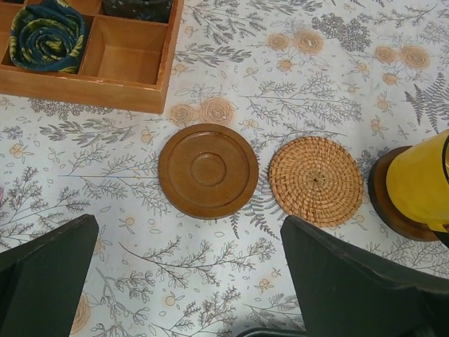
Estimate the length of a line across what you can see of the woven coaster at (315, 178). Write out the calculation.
Physical size ≈ 10.7 cm
Edge pixels: (271, 160), (361, 199)
Size in the image = √((361 - 271)² + (199 - 160)²) = 98 px
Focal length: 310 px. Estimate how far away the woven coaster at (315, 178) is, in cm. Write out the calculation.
Depth = focal length · physical size / size in the image = 310 · 10.7 / 98 = 33.8 cm
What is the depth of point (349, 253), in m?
0.10
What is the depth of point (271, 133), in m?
0.37
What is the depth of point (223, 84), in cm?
38.4
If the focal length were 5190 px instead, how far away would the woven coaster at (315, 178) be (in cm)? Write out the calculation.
Depth = focal length · physical size / size in the image = 5190 · 10.7 / 98 = 566.7 cm
